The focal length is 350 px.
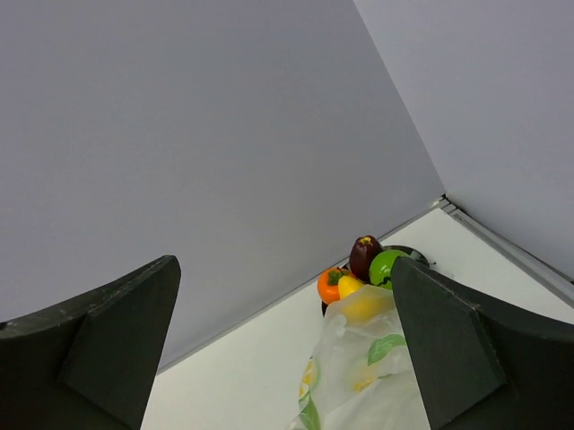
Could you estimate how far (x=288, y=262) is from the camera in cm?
84.3

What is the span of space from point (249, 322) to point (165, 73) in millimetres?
577

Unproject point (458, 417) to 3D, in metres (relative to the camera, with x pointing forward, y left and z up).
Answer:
(0.090, -0.045, -0.053)

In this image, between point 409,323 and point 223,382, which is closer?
point 409,323

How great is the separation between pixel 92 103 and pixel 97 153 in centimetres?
9.7

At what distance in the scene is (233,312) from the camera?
89.0 centimetres

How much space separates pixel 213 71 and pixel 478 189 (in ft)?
1.72

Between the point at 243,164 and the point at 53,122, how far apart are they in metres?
0.36

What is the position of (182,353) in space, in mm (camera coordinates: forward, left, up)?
(929, 268, -370)

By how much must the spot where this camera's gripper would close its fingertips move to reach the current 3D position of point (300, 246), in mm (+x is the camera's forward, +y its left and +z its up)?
(679, -40, -57)

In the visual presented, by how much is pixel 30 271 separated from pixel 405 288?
0.91m

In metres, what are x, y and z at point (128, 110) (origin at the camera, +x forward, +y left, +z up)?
(0.658, 0.291, 0.193)

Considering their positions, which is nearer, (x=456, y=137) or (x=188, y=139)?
(x=456, y=137)

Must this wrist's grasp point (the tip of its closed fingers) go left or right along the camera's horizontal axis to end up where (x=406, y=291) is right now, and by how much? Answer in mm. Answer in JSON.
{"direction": "right", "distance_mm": 45}

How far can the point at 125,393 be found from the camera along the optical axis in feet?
0.33

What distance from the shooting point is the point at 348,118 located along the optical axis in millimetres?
711

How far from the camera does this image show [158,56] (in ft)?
2.05

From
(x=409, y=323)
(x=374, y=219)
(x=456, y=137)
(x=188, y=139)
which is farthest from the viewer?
(x=374, y=219)

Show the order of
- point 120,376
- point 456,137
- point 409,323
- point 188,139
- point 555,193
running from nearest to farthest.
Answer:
1. point 120,376
2. point 409,323
3. point 555,193
4. point 456,137
5. point 188,139

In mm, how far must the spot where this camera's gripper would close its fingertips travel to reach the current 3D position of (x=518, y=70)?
365

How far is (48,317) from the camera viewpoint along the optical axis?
0.08 m

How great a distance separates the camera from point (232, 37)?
2.052 ft

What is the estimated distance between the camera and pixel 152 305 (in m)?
0.12

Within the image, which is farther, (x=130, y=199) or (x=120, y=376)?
(x=130, y=199)

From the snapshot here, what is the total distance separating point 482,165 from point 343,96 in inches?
11.13

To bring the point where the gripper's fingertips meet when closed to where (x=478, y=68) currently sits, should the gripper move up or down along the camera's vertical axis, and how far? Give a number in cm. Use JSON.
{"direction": "up", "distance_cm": 19.6}

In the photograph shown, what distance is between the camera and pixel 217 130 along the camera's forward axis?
0.69 meters
